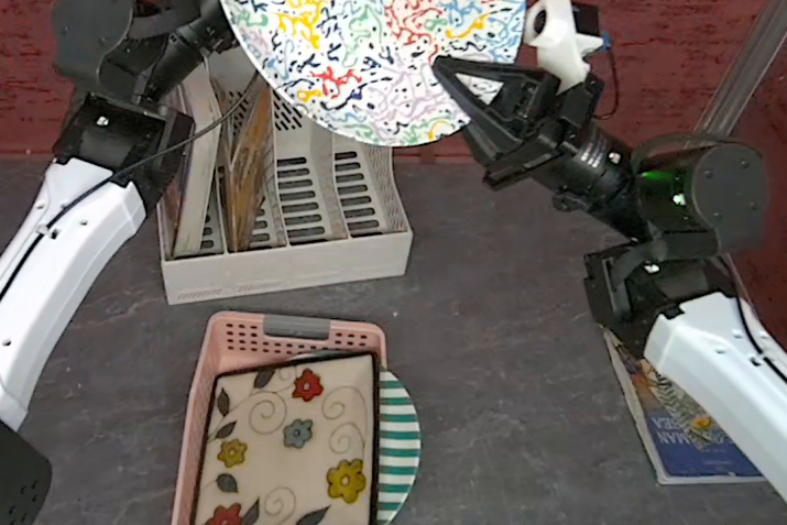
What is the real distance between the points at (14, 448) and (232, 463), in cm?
45.2
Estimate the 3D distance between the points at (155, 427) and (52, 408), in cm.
12.9
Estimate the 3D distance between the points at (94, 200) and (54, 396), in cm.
51.9
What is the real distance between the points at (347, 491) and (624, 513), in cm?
32.8
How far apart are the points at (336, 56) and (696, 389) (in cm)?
33.1
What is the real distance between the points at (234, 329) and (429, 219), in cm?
36.7
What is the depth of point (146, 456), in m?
0.93
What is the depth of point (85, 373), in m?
1.00
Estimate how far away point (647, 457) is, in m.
0.93
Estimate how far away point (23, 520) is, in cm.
52.7
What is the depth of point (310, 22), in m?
0.52
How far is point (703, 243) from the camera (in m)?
0.49
